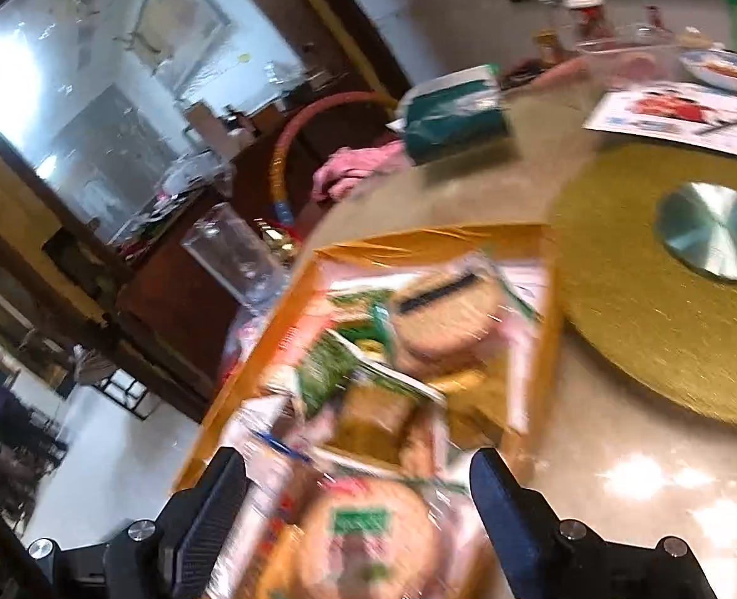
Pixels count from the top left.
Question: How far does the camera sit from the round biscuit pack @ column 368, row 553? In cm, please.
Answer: 14.8 centimeters

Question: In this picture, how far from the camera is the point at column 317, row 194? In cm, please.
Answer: 71.9 centimeters

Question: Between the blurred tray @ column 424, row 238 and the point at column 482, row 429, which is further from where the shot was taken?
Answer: the blurred tray @ column 424, row 238

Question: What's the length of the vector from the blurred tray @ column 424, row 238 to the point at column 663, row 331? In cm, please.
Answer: 19.8 centimeters

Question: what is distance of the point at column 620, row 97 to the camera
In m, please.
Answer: 0.396 meters

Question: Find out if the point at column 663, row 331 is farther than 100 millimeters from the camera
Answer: yes

